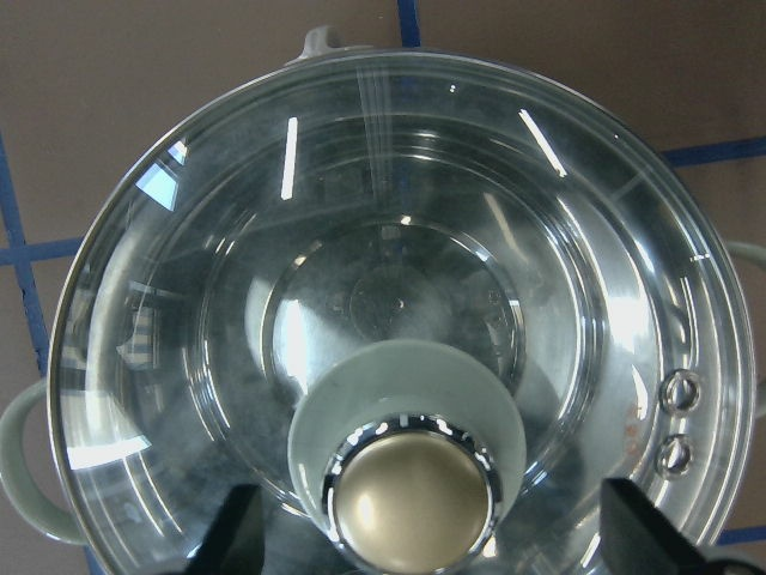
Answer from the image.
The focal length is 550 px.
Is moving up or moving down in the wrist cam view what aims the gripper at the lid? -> up
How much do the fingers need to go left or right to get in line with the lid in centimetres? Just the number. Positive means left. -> 8.4
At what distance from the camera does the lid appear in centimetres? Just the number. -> 26.8
